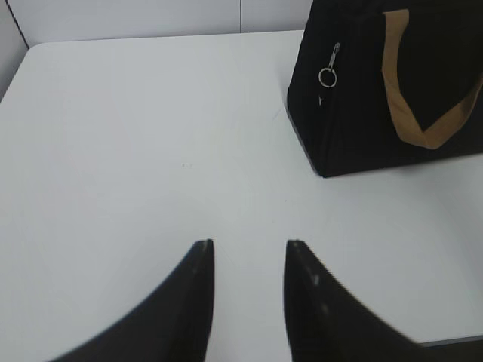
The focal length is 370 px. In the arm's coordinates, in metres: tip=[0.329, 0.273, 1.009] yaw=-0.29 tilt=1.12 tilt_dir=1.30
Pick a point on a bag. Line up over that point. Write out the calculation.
Bag: at (355, 105)
Going straight down, the gripper lands: below the picture
Error right in the picture ≈ 0.105 m
Error up in the picture ≈ 0.243 m
Picture right, in the arm's axes = (cos(yaw), sin(yaw)) = (cos(-0.29), sin(-0.29)) = (0.958, -0.286)
Picture up, in the arm's axes = (-sin(yaw), cos(yaw)) = (0.286, 0.958)
Move = error right · picture right + error up · picture up = 0.105 · (0.958, -0.286) + 0.243 · (0.286, 0.958) = (0.170, 0.203) m
Goal = tip + move = (0.329, 0.273) + (0.170, 0.203) = (0.499, 0.476) m
Distance to move = √(0.170² + 0.203²) = 0.265 m
Lined up already (within 0.02 m)? 0.265 ≥ 0.02, so no
